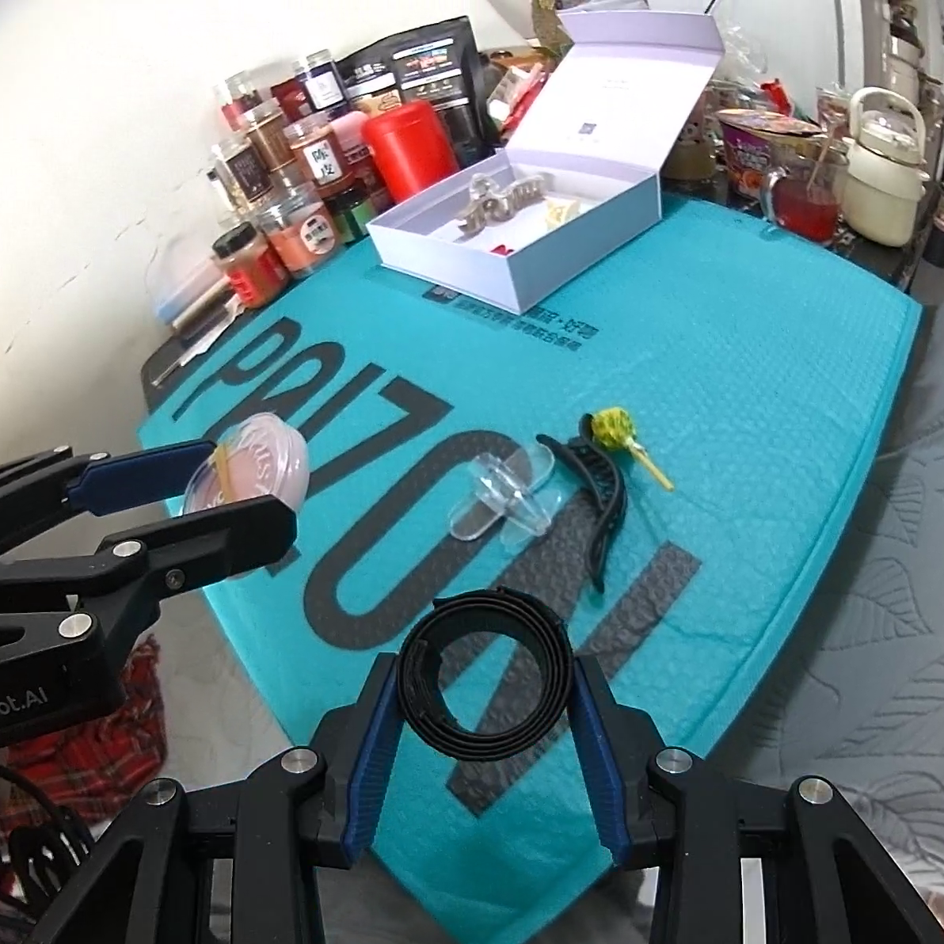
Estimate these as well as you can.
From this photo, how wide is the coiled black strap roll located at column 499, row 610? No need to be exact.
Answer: 41mm, roughly.
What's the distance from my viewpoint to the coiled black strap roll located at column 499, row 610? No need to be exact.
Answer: 116mm.
